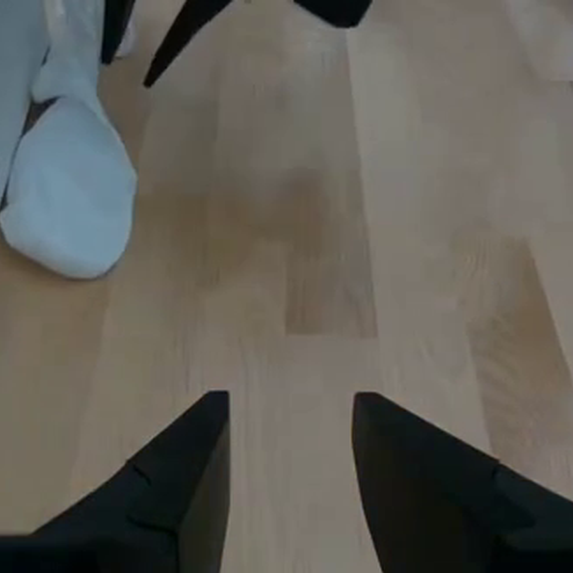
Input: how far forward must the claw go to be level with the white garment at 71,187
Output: roughly 8.1 in
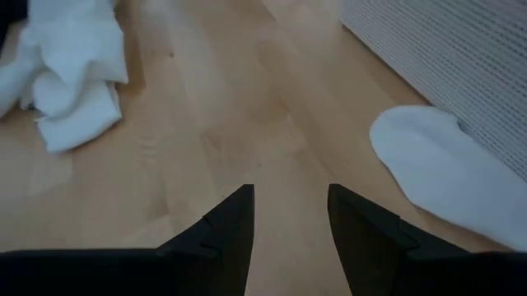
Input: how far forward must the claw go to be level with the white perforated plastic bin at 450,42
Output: roughly 4.3 in
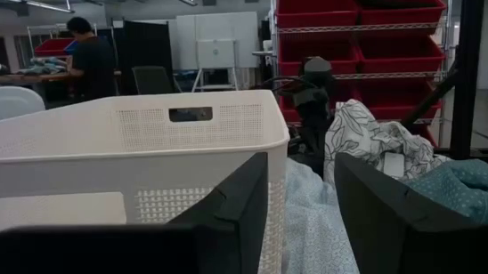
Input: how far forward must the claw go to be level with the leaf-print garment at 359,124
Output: roughly 15.5 in
